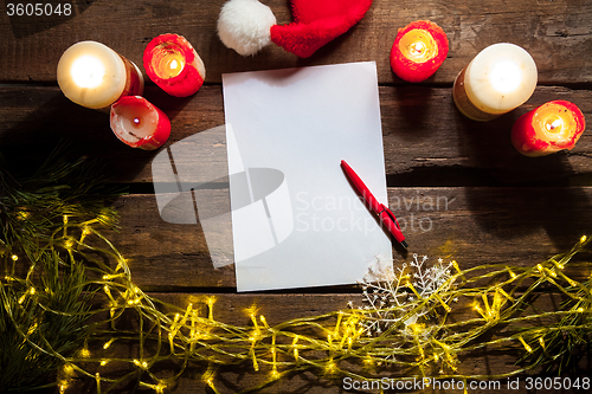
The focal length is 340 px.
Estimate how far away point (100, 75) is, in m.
0.569
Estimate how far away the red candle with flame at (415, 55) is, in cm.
60.1
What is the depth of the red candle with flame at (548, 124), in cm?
56.9
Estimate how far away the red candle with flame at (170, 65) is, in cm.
60.1
